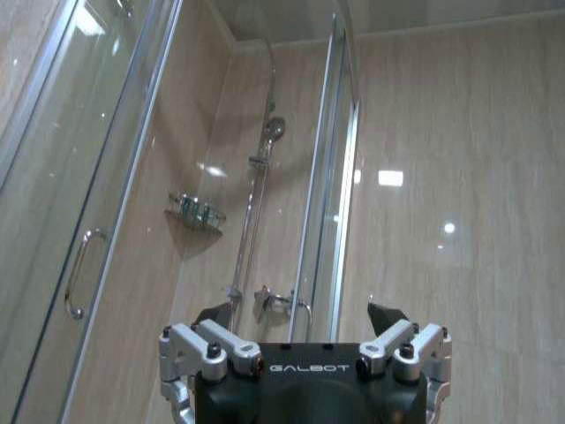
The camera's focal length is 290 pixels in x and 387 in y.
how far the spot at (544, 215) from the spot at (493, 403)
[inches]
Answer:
23.5 in
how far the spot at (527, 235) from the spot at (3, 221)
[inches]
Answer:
72.3 in
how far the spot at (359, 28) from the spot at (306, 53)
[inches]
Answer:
12.8 in
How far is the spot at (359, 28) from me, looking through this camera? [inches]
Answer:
63.2 in
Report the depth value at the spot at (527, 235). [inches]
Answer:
45.4 in
